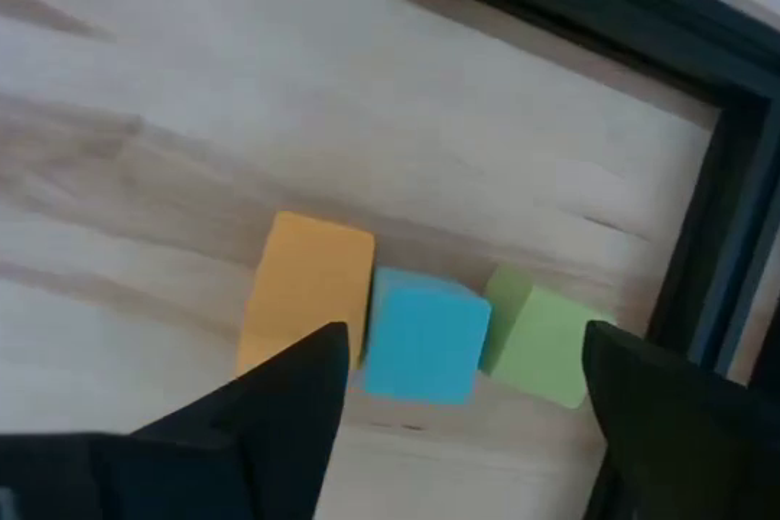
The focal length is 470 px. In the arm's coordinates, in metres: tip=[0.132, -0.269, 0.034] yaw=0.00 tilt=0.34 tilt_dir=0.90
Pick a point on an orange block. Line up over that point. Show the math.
Orange block: at (302, 289)
Spot straight below the gripper: (456, 331)
Error right in the image ≈ -0.039 m
Error up in the image ≈ 0.010 m
Image right, in the arm's axes = (cos(yaw), sin(yaw)) = (cos(0.00), sin(0.00)) = (1.000, 0.000)
Image up, in the arm's axes = (-sin(yaw), cos(yaw)) = (0.000, 1.000)
Move = error right × image right + error up × image up = -0.039 × (1.000, 0.000) + 0.010 × (0.000, 1.000) = (-0.039, 0.010) m
Goal = tip + move = (0.132, -0.269) + (-0.039, 0.010) = (0.093, -0.259) m
Distance to move = √((-0.039)² + 0.010²) = 0.040 m
Lined up before moving (within 0.02 m)? 0.040 ≥ 0.02, so no
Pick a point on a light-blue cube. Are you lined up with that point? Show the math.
Light-blue cube: at (421, 335)
Spot straight below the gripper: (456, 331)
Error right in the image ≈ -0.009 m
Error up in the image ≈ -0.001 m
Image right, in the arm's axes = (cos(yaw), sin(yaw)) = (cos(0.00), sin(0.00)) = (1.000, 0.000)
Image up, in the arm's axes = (-sin(yaw), cos(yaw)) = (0.000, 1.000)
Move = error right × image right + error up × image up = -0.009 × (1.000, 0.000) + (-0.001) × (0.000, 1.000) = (-0.009, -0.001) m
Goal = tip + move = (0.132, -0.269) + (-0.009, -0.001) = (0.123, -0.270) m
Distance to move = √((-0.009)² + (-0.001)²) = 0.009 m
Lined up (within 0.02 m)? 0.009 < 0.02, so yes
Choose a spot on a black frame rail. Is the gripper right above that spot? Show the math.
Black frame rail: at (743, 247)
Spot straight below the gripper: (456, 331)
Error right in the image ≈ 0.100 m
Error up in the image ≈ 0.020 m
Image right, in the arm's axes = (cos(yaw), sin(yaw)) = (cos(0.00), sin(0.00)) = (1.000, 0.000)
Image up, in the arm's axes = (-sin(yaw), cos(yaw)) = (0.000, 1.000)
Move = error right × image right + error up × image up = 0.100 × (1.000, 0.000) + 0.020 × (0.000, 1.000) = (0.100, 0.020) m
Goal = tip + move = (0.132, -0.269) + (0.100, 0.020) = (0.232, -0.249) m
Distance to move = √(0.100² + 0.020²) = 0.102 m
Lined up (within 0.02 m)? 0.102 ≥ 0.02, so no
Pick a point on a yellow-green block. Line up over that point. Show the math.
Yellow-green block: at (542, 344)
Spot straight below the gripper: (456, 331)
Error right in the image ≈ 0.025 m
Error up in the image ≈ -0.005 m
Image right, in the arm's axes = (cos(yaw), sin(yaw)) = (cos(0.00), sin(0.00)) = (1.000, 0.000)
Image up, in the arm's axes = (-sin(yaw), cos(yaw)) = (0.000, 1.000)
Move = error right × image right + error up × image up = 0.025 × (1.000, 0.000) + (-0.005) × (0.000, 1.000) = (0.025, -0.005) m
Goal = tip + move = (0.132, -0.269) + (0.025, -0.005) = (0.157, -0.274) m
Distance to move = √(0.025² + (-0.005)²) = 0.025 m
Lined up before moving (within 0.02 m)? 0.025 ≥ 0.02, so no
